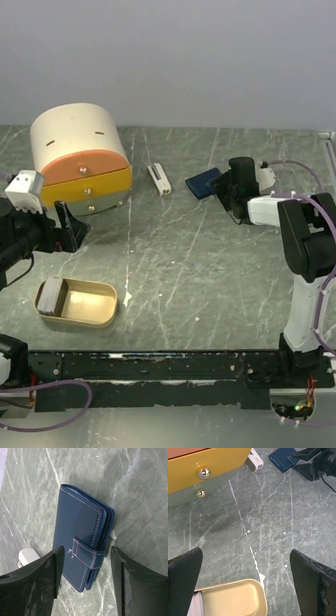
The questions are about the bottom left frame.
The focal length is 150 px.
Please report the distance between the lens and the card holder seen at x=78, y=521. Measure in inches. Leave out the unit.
6.0
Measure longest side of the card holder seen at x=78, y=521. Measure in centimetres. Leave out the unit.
10.9
